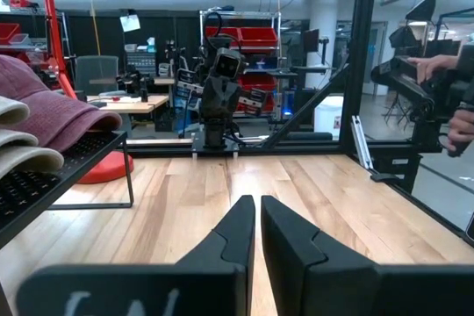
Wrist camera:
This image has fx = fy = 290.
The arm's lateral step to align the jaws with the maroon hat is 0.23m to the left.
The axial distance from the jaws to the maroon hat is 0.23m.
